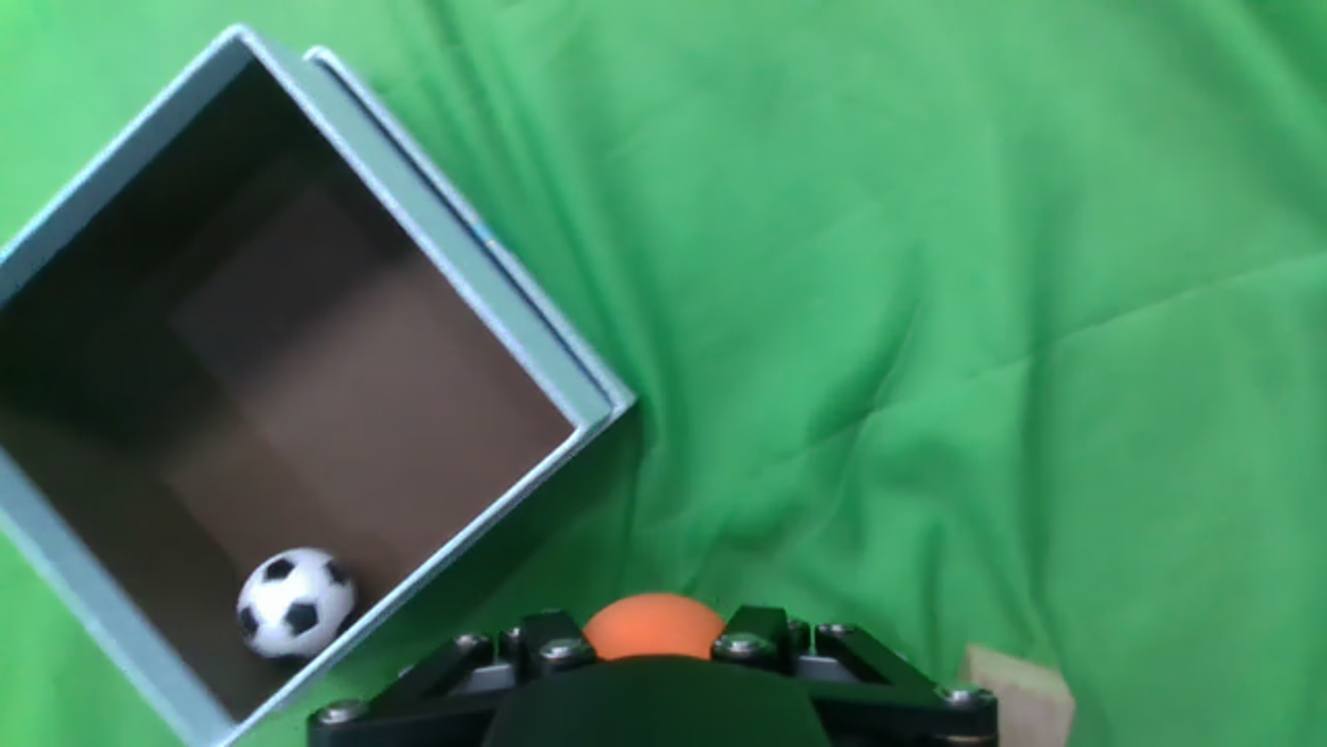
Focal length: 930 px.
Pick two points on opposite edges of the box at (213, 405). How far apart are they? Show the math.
True size ≈ 16.1 cm
Edge pixels: (34, 561), (456, 194)
Apparent size = √((456 - 34)² + (561 - 194)²) = 559 px
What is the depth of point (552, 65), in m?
0.325
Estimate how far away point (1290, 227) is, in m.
0.305
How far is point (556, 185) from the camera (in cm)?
32.6
